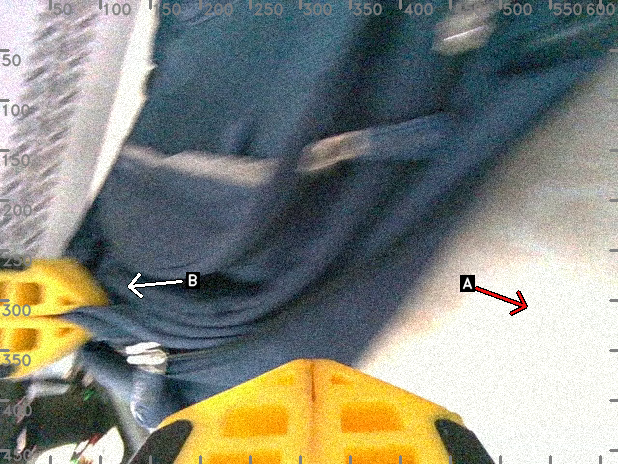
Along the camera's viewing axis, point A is 15.9 cm out.
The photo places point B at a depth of 17.4 cm.
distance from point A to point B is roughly 17.5 cm
